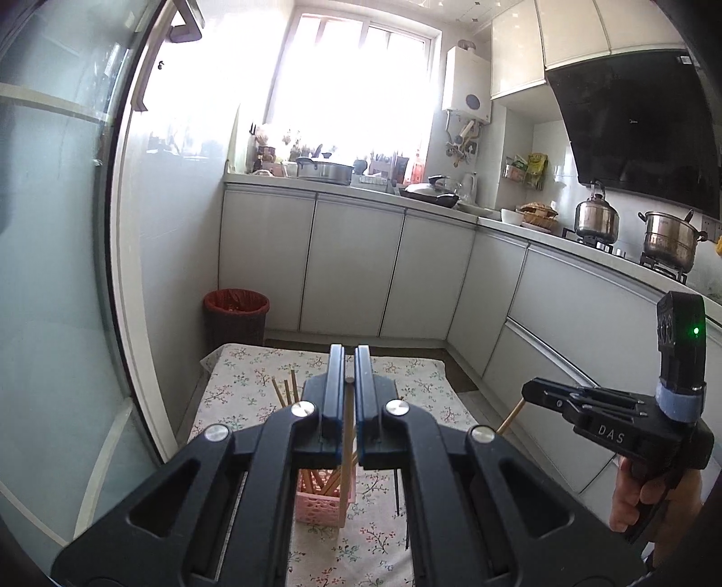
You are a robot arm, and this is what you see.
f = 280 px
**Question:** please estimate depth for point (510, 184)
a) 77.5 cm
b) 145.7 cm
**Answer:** b

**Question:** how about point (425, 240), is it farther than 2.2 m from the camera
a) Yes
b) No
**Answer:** b

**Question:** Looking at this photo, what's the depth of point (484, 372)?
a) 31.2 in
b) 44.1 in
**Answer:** b

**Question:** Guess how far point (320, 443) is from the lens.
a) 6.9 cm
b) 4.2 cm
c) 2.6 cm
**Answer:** a

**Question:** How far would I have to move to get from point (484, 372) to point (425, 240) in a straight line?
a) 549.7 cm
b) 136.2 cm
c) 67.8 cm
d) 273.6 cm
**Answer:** c

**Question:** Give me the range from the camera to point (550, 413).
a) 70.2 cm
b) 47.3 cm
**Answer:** a

